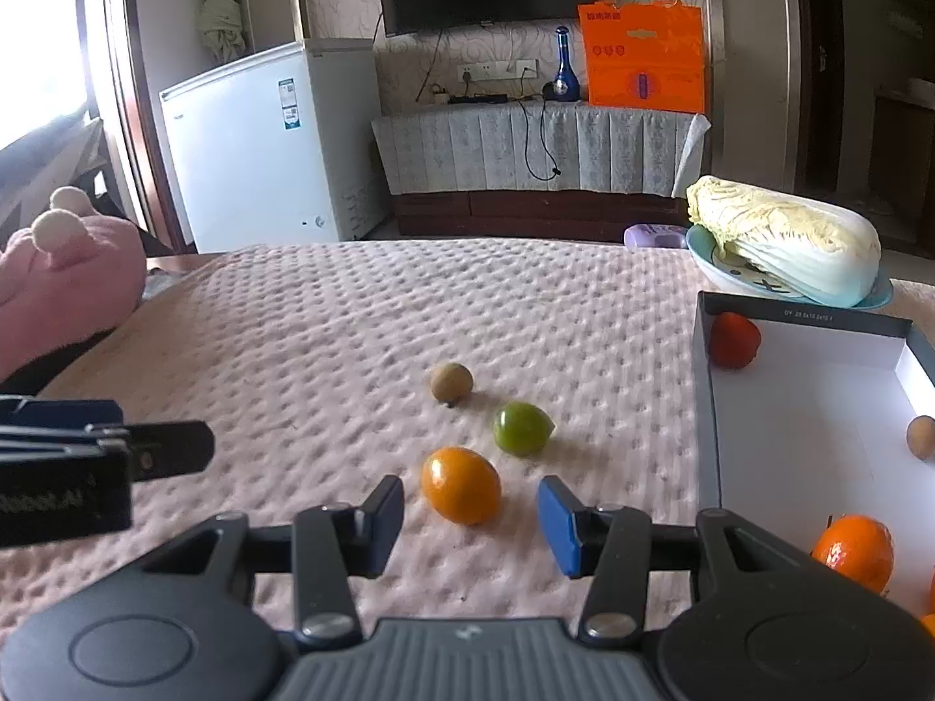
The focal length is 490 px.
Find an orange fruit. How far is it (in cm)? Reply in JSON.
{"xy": [461, 494], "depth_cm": 20.2}
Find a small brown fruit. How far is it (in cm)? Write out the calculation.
Location: (452, 383)
Edge pixels: (431, 393), (472, 375)
Apparent size = sqrt((472 - 431)^2 + (393 - 375)^2) = 45 px
Physical size ≈ 2.6 cm
Distance = focal length * physical size / apparent size = 490 * 2.6 / 45 = 28.3 cm
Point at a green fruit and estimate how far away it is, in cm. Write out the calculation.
Location: (521, 429)
Edge pixels: (495, 415), (547, 443)
Apparent size = sqrt((547 - 495)^2 + (443 - 415)^2) = 59 px
Physical size ≈ 3.0 cm
Distance = focal length * physical size / apparent size = 490 * 3.0 / 59 = 24.9 cm
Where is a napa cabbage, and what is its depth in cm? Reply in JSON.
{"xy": [788, 242], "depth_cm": 32.3}
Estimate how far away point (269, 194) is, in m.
1.717
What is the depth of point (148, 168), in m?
1.757
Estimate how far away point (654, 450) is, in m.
0.237
